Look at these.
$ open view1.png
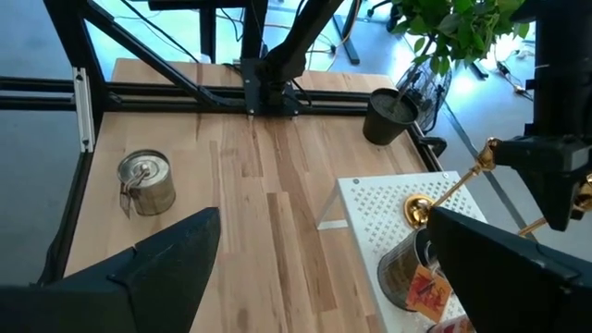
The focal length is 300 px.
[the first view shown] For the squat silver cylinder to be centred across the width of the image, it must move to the right.
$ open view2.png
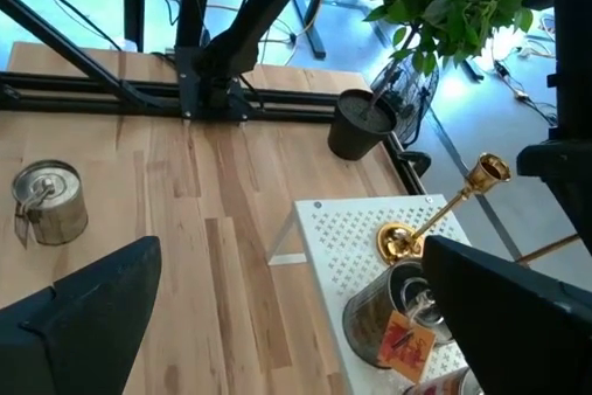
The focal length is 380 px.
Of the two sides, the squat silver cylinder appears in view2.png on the left.
